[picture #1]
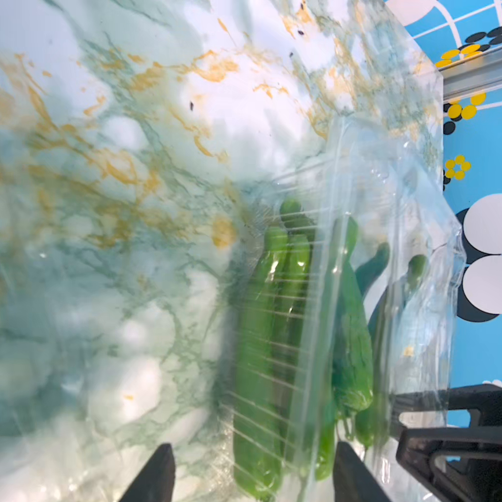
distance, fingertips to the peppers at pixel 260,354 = 0.055 m
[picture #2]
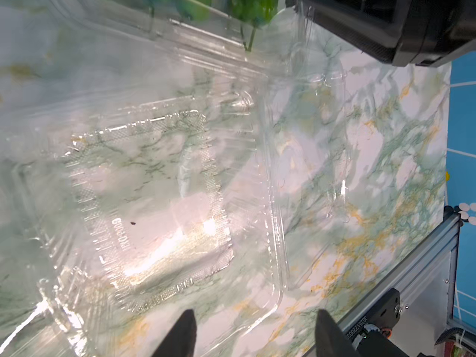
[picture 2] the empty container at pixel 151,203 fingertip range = 0.124 m
